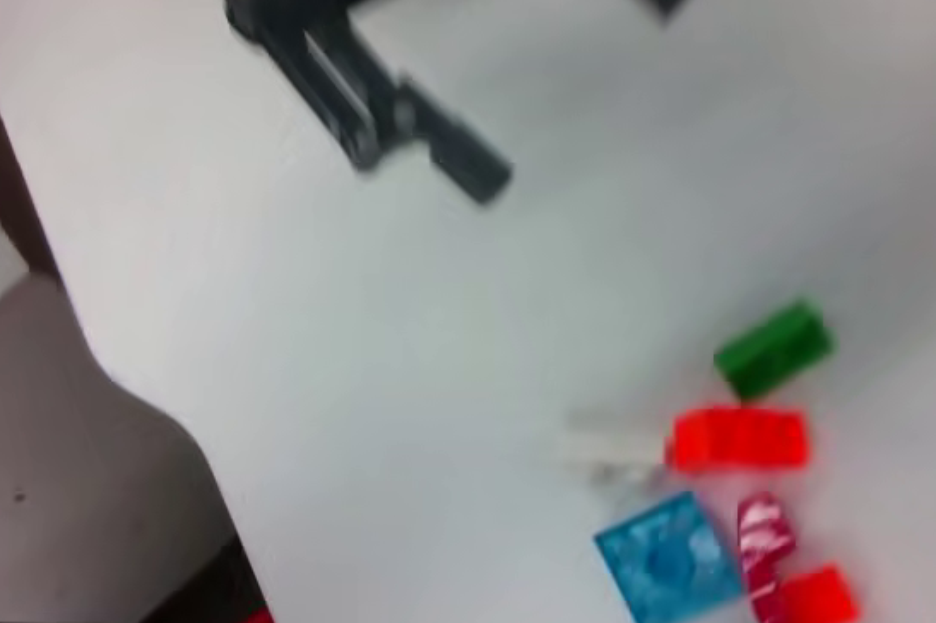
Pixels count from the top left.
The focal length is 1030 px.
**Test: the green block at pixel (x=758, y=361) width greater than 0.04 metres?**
No

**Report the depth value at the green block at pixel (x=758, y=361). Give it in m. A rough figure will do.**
0.30 metres

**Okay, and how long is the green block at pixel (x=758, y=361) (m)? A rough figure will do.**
0.03 metres

